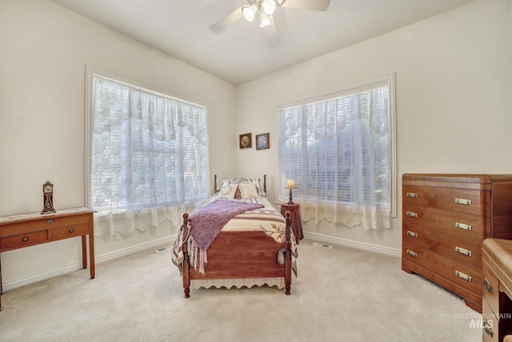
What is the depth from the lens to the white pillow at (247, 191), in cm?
336.7
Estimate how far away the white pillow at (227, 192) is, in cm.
337.0
